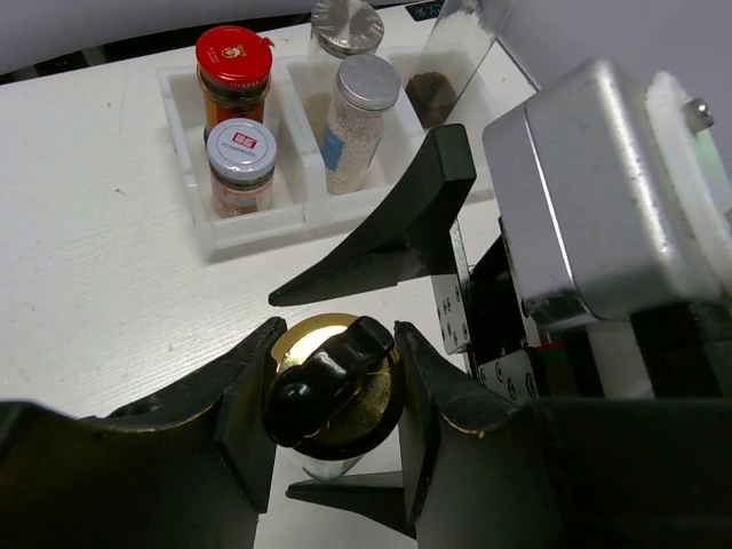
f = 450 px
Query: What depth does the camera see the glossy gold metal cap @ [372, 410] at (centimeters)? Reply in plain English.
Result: I'd say 11.5 cm.
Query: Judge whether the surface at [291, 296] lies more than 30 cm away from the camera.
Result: No
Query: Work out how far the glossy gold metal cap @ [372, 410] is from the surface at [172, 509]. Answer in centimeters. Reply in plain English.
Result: Around 6.0 cm.
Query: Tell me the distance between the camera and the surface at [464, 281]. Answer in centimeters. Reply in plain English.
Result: Roughly 17.6 cm from the viewpoint.
